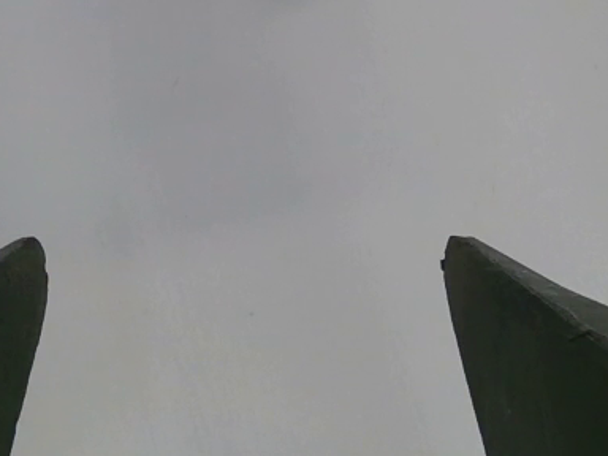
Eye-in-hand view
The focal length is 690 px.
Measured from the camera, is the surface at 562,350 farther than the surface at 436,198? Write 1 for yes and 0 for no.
0
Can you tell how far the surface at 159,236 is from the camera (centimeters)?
approx. 31.2 cm
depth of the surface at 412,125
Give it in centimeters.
approx. 29.4 cm
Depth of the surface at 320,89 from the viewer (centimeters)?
approx. 30.2 cm
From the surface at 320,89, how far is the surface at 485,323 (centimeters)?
approx. 19.1 cm
